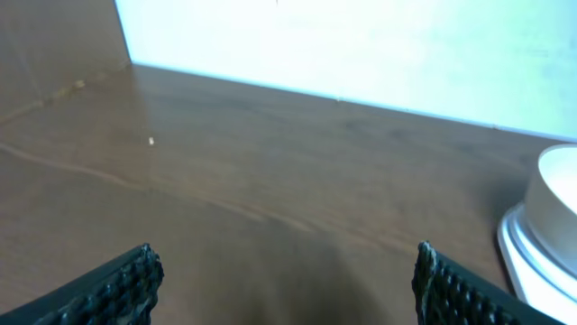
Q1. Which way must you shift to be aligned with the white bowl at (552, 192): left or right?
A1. right

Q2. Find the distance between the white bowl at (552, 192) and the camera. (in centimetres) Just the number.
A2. 24.8

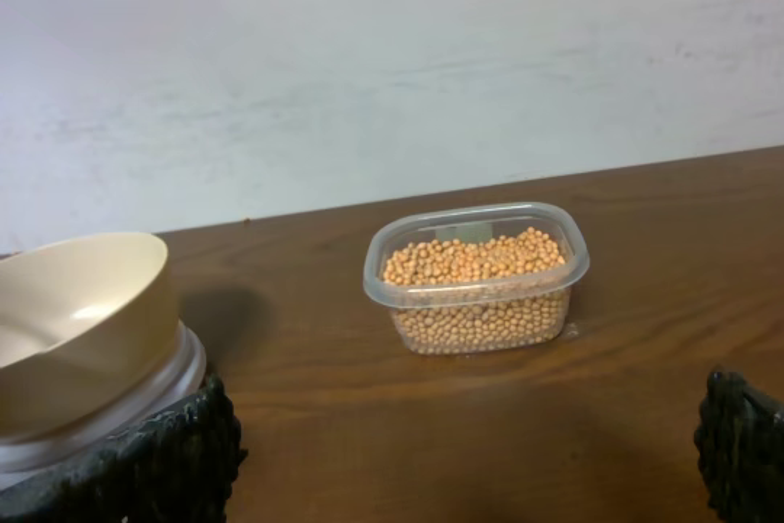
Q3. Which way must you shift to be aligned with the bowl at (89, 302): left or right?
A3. left

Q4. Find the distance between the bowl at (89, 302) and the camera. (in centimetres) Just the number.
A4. 37.4

